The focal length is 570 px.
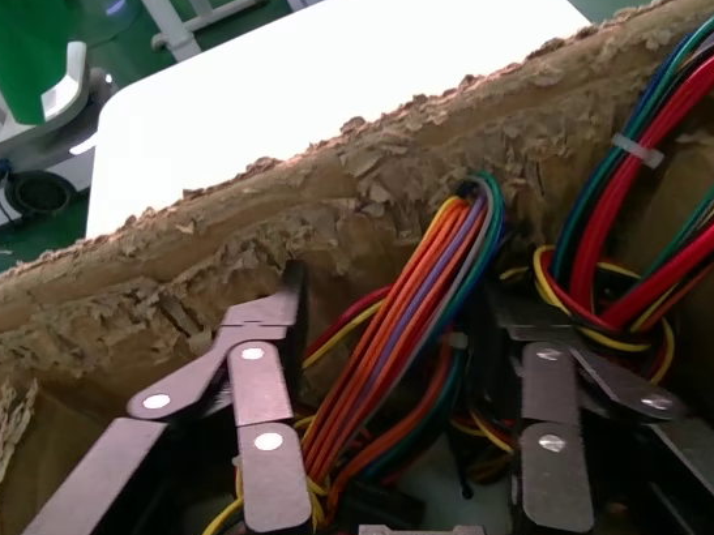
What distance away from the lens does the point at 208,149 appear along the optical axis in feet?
2.237

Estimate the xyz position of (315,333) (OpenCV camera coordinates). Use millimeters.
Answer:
(-13, 21, 179)

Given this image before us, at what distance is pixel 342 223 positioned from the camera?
0.159m

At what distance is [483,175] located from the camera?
0.153 metres

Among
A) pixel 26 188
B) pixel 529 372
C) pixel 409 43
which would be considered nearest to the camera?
pixel 529 372

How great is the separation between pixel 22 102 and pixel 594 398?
1.320 meters

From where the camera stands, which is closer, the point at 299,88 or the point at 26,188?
the point at 299,88

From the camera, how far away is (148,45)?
235.7 cm

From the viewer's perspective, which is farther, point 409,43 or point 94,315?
point 409,43

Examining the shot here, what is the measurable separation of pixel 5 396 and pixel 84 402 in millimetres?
24

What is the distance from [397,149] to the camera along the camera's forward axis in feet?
0.488

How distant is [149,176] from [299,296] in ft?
1.966

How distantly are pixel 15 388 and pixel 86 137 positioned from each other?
1.770 meters

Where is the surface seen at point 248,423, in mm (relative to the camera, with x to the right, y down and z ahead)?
(-18, 26, 94)

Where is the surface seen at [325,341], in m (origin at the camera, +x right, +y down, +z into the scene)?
(-0.010, 0.022, 0.174)

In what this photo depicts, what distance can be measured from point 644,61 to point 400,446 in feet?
0.394

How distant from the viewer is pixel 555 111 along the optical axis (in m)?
0.149

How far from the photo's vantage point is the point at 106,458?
86 mm

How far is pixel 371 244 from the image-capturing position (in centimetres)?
16.5

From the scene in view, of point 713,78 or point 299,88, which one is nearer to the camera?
point 713,78

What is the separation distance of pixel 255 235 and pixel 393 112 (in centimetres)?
5.0

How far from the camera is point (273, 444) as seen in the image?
9.0cm

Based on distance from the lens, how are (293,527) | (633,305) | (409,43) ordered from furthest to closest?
(409,43), (633,305), (293,527)
